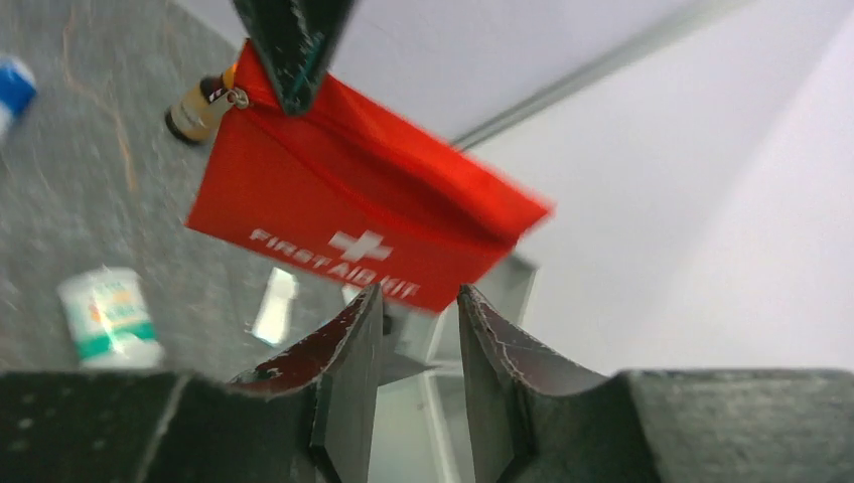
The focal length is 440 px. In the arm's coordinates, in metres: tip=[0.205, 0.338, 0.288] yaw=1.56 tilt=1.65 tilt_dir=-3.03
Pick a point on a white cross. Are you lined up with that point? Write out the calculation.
White cross: at (363, 247)
Spot straight below the gripper: (29, 463)
Error right in the picture ≈ 0.039 m
Error up in the picture ≈ 0.097 m
Picture right, in the arm's axes = (cos(yaw), sin(yaw)) = (cos(1.56), sin(1.56)) = (0.011, 1.000)
Picture up, in the arm's axes = (-sin(yaw), cos(yaw)) = (-1.000, 0.011)
Move = error right × picture right + error up × picture up = 0.039 × (0.011, 1.000) + 0.097 × (-1.000, 0.011) = (-0.097, 0.040) m
Goal = tip + move = (0.205, 0.338) + (-0.097, 0.040) = (0.108, 0.378) m
Length of the move = √((-0.097)² + 0.040²) = 0.105 m
Lined up (within 0.02 m)? 0.105 ≥ 0.02, so no
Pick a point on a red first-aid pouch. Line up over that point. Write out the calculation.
Red first-aid pouch: at (336, 191)
Spot straight below the gripper: (29, 463)
Error right in the picture ≈ -0.003 m
Error up in the picture ≈ 0.096 m
Picture right, in the arm's axes = (cos(yaw), sin(yaw)) = (cos(1.56), sin(1.56)) = (0.011, 1.000)
Picture up, in the arm's axes = (-sin(yaw), cos(yaw)) = (-1.000, 0.011)
Move = error right × picture right + error up × picture up = -0.003 × (0.011, 1.000) + 0.096 × (-1.000, 0.011) = (-0.096, -0.002) m
Goal = tip + move = (0.205, 0.338) + (-0.096, -0.002) = (0.109, 0.336) m
Length of the move = √((-0.096)² + (-0.002)²) = 0.096 m
Lined up before the move (within 0.02 m)? 0.096 ≥ 0.02, so no
